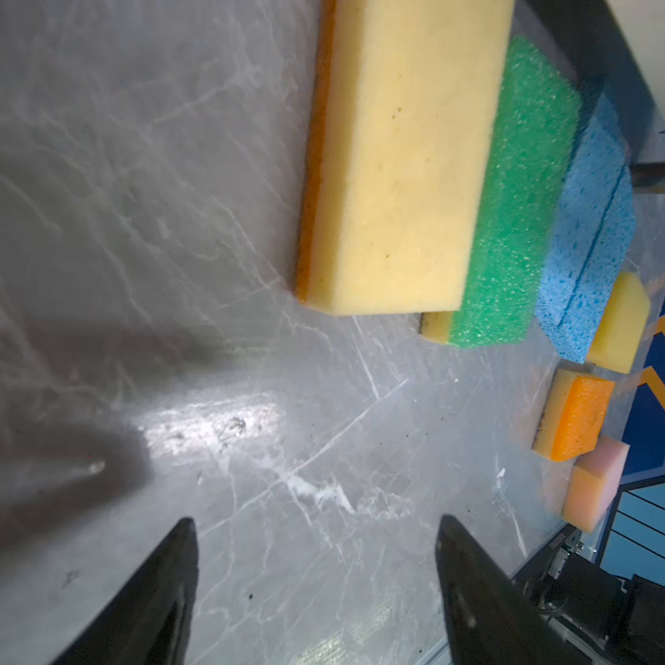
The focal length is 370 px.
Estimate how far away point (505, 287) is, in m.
0.176
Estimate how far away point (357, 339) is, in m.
0.149
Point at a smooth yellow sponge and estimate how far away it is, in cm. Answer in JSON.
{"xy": [618, 338], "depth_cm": 32.1}
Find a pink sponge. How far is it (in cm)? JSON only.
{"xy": [599, 467], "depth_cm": 42.6}
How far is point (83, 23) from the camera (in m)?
0.076
